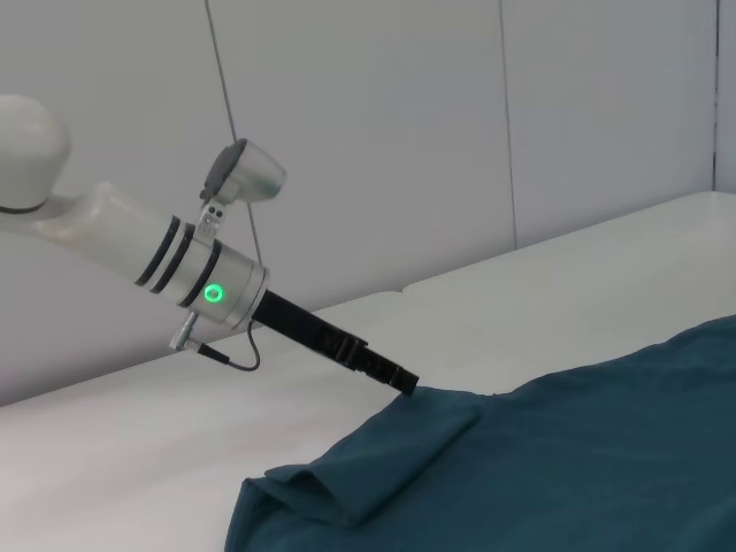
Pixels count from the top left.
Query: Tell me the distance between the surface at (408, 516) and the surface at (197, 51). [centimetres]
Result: 53.3 centimeters
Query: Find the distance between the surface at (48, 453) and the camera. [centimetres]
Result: 64.6 centimeters
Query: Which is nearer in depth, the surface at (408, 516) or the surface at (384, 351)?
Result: The surface at (408, 516)
